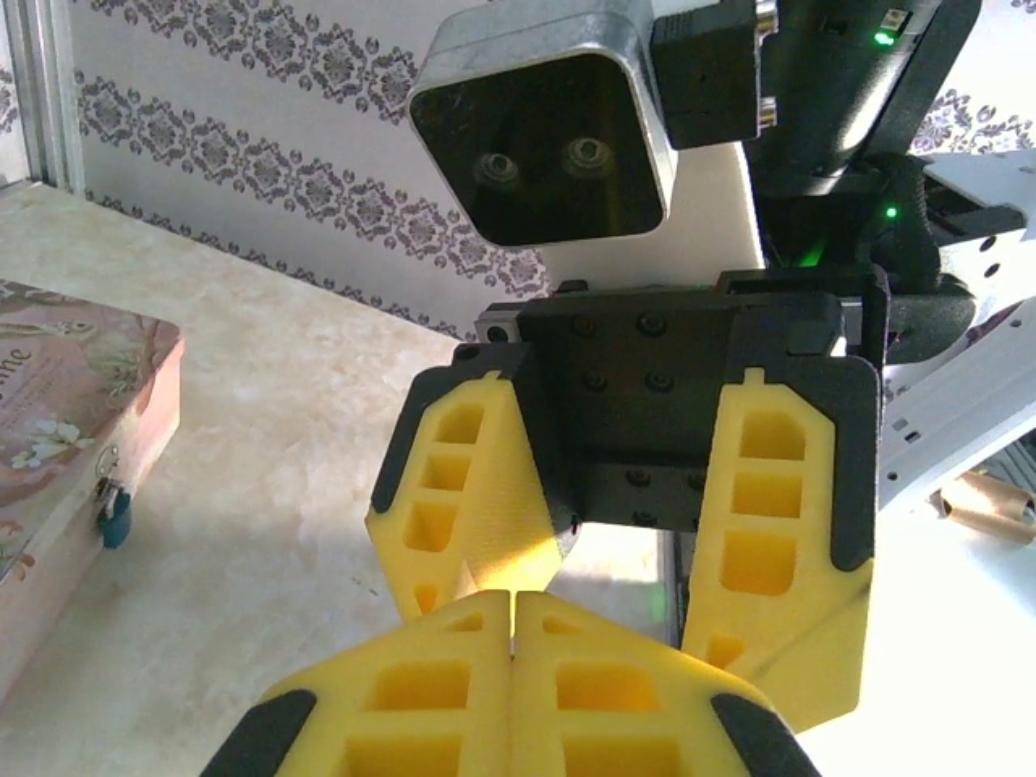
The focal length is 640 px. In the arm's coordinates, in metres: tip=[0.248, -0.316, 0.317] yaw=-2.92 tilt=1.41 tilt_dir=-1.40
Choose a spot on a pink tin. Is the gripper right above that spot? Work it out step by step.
Pink tin: at (57, 405)
Where the gripper would land: below the image
Gap right in the image ~ -0.207 m
Gap up in the image ~ 0.229 m
Image right, in the arm's axes = (cos(yaw), sin(yaw)) = (cos(-2.92), sin(-2.92)) = (-0.976, -0.220)
Image up, in the arm's axes = (-sin(yaw), cos(yaw)) = (0.220, -0.976)
Move = gap right * image right + gap up * image up = -0.207 * (-0.976, -0.220) + 0.229 * (0.220, -0.976) = (0.252, -0.178) m
Target = tip + move = (0.248, -0.316) + (0.252, -0.178) = (0.500, -0.494) m
Length of the move = sqrt(0.252**2 + (-0.178)**2) = 0.309 m
Lined up (within 0.02 m)? 0.309 >= 0.02, so no
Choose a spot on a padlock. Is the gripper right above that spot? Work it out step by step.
Padlock: at (114, 522)
Where the gripper would land: below the image
Gap right in the image ~ -0.164 m
Gap up in the image ~ 0.200 m
Image right, in the arm's axes = (cos(yaw), sin(yaw)) = (cos(-2.92), sin(-2.92)) = (-0.976, -0.220)
Image up, in the arm's axes = (-sin(yaw), cos(yaw)) = (0.220, -0.976)
Move = gap right * image right + gap up * image up = -0.164 * (-0.976, -0.220) + 0.200 * (0.220, -0.976) = (0.204, -0.159) m
Target = tip + move = (0.248, -0.316) + (0.204, -0.159) = (0.452, -0.475) m
Length of the move = sqrt(0.204**2 + (-0.159)**2) = 0.259 m
Lined up (within 0.02 m)? 0.259 >= 0.02, so no
